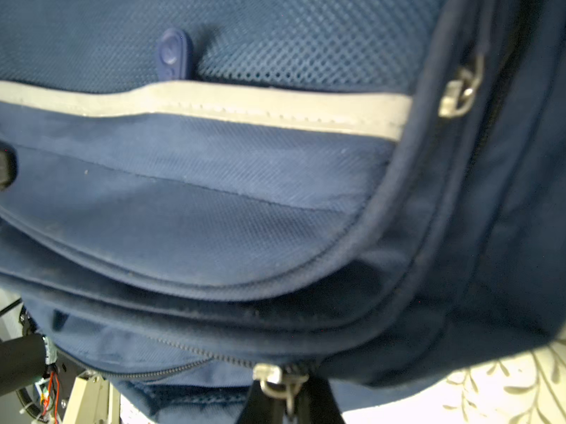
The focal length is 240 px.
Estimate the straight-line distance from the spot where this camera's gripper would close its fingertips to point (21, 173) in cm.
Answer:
13.0

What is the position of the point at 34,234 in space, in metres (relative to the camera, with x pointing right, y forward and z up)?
(-0.090, 0.091, -0.008)

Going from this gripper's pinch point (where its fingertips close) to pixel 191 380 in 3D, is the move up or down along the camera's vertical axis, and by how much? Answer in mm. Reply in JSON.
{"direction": "down", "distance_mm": 52}

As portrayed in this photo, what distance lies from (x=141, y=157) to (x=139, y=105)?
0.049 feet

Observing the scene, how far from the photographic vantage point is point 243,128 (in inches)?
2.39

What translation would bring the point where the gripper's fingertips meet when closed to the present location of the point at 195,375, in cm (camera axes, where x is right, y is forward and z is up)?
(-5.7, 5.8, -4.7)

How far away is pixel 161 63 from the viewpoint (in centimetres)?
6.6

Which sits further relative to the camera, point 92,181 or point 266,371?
point 92,181

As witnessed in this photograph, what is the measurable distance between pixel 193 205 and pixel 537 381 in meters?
0.18

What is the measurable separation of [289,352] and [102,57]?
0.11 meters

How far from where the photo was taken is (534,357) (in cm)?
11.7

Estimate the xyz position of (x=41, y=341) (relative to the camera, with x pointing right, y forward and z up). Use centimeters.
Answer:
(-33.7, 35.2, -17.0)

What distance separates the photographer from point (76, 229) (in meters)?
0.09

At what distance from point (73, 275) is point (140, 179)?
0.04 metres

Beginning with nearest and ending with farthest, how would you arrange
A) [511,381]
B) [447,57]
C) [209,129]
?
[447,57] → [209,129] → [511,381]

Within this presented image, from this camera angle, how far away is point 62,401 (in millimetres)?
334

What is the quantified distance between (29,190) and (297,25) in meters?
0.12

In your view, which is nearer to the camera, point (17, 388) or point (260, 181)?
point (260, 181)

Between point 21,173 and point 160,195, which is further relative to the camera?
point 21,173

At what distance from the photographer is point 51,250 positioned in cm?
9.1

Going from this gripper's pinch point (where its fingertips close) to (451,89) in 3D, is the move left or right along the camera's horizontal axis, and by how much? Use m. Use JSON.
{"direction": "right", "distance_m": 0.032}

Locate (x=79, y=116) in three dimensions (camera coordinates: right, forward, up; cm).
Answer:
(-7.3, 8.8, 3.2)

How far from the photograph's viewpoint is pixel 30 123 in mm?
98

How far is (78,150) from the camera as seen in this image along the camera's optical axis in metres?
0.09

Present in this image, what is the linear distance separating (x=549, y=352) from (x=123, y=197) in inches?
7.99

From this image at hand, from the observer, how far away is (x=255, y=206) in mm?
67

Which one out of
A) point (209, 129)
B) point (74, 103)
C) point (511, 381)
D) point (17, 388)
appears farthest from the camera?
point (17, 388)
